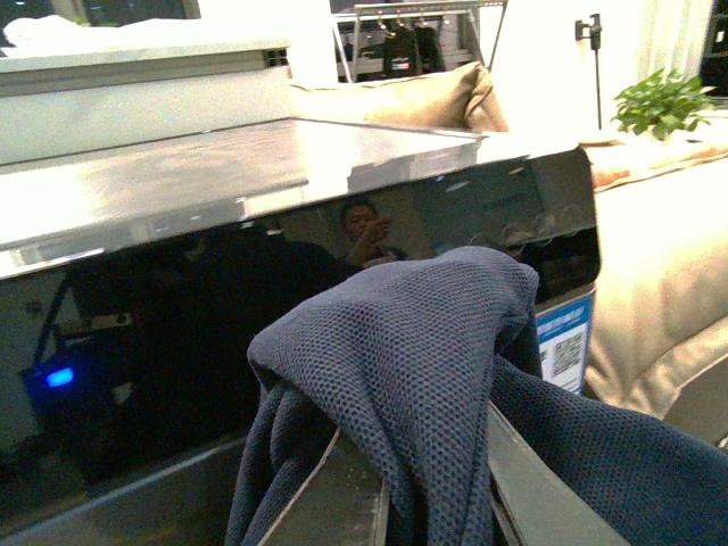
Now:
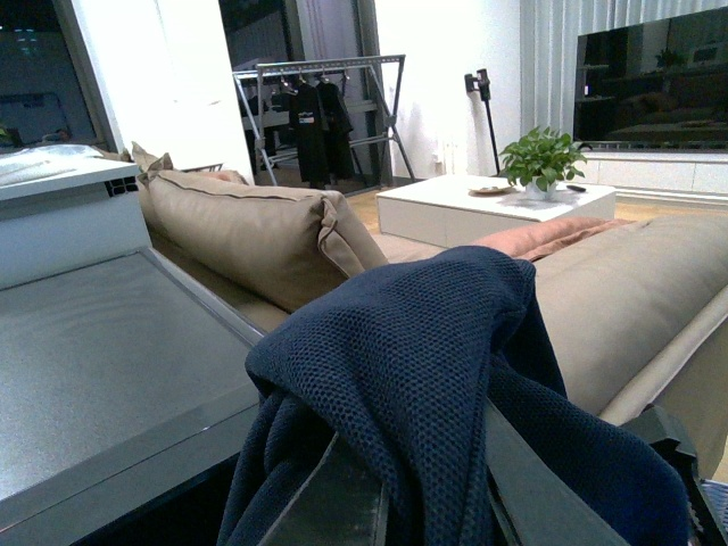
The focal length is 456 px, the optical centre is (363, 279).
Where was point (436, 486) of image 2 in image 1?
on the gripper
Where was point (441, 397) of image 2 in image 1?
on the gripper
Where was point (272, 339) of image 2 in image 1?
on the gripper
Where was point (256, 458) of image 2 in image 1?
on the gripper
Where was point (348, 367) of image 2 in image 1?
on the gripper
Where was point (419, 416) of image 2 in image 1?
on the gripper
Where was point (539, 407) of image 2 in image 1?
on the gripper
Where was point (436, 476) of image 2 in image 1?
on the gripper
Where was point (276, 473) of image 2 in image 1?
on the gripper
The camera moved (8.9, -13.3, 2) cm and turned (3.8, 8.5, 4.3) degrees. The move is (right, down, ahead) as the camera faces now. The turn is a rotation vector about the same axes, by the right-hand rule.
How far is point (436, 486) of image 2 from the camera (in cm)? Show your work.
In image 1: it moves with the camera, so can't triangulate
Depth ≈ 6.0 cm
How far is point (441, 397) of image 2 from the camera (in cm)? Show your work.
In image 1: it moves with the camera, so can't triangulate
Depth ≈ 6.6 cm
